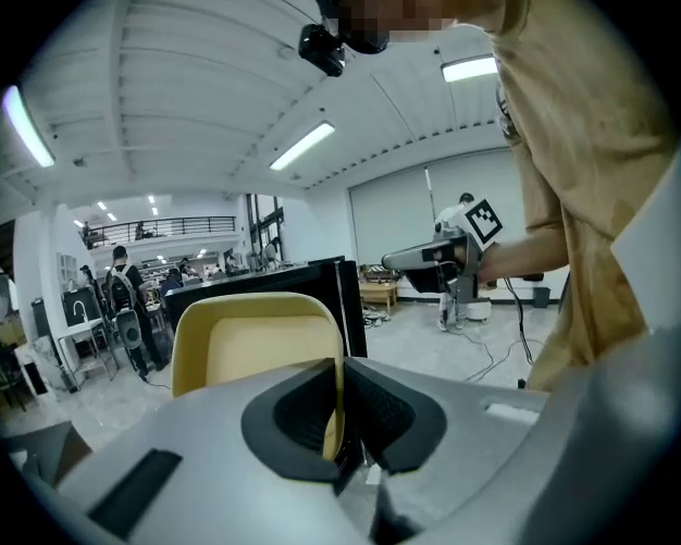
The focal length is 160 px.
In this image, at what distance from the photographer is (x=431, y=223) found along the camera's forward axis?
10.700 feet

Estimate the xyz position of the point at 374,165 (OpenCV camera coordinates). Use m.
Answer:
(0.797, -2.529, 3.470)

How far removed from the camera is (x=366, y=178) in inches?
144.54

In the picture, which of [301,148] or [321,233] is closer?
[301,148]

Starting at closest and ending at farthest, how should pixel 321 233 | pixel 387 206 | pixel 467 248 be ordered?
pixel 467 248 → pixel 387 206 → pixel 321 233

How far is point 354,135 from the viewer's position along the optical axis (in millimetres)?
2537

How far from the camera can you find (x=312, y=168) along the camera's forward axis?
3503mm

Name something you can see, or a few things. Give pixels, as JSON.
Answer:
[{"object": "container", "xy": [260, 344]}]

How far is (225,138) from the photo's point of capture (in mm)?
1841

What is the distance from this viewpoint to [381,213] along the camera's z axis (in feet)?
12.75

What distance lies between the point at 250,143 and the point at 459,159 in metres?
4.02

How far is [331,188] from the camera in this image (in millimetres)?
4210

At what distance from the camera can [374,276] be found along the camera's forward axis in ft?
12.50

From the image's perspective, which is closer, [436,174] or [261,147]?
[261,147]

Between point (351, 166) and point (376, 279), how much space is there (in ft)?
9.44

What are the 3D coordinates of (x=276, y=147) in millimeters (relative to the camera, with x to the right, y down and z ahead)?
(-1139, -2228, 2437)

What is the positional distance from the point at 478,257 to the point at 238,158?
369.0 centimetres

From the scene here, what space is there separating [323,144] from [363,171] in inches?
51.61
